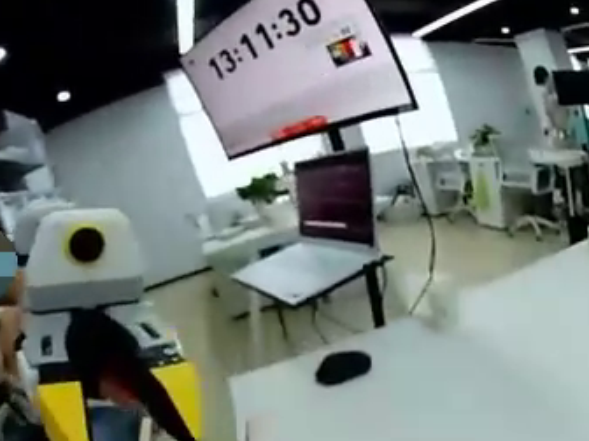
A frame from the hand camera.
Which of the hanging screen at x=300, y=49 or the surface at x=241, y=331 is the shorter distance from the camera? That would be the hanging screen at x=300, y=49.
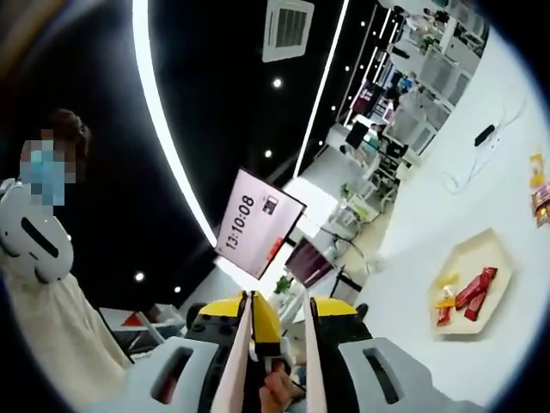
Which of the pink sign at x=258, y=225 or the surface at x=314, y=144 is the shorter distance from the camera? That would be the pink sign at x=258, y=225.
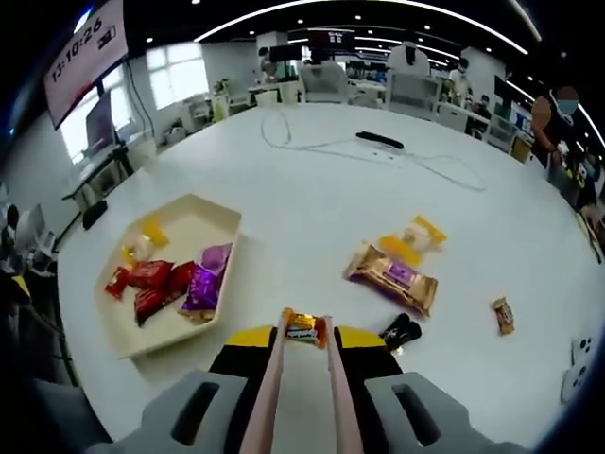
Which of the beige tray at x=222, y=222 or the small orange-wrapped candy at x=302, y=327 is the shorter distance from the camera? That would be the small orange-wrapped candy.
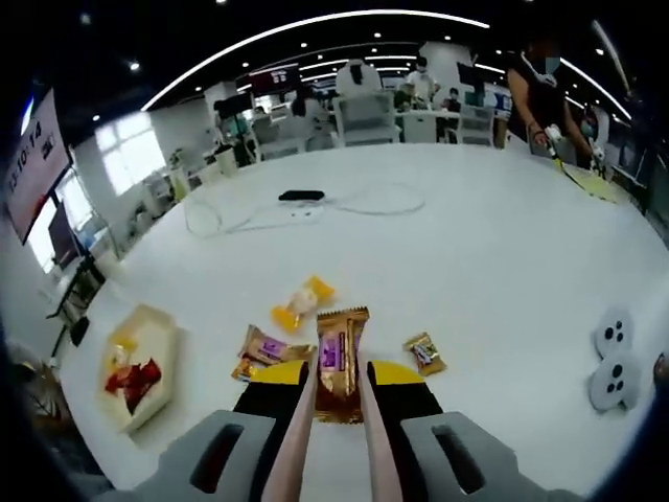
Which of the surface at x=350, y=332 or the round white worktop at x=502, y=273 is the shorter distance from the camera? That would be the surface at x=350, y=332.
